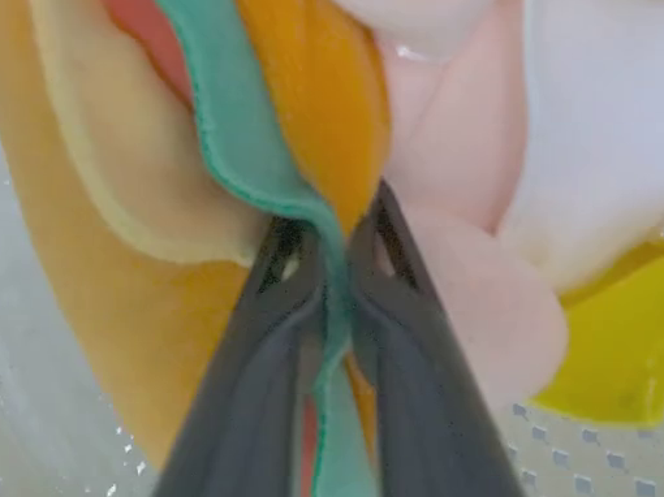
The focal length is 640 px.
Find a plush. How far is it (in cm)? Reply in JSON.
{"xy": [82, 52], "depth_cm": 8.8}
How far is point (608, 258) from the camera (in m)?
0.12
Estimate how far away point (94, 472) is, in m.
0.27
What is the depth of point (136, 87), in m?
0.09
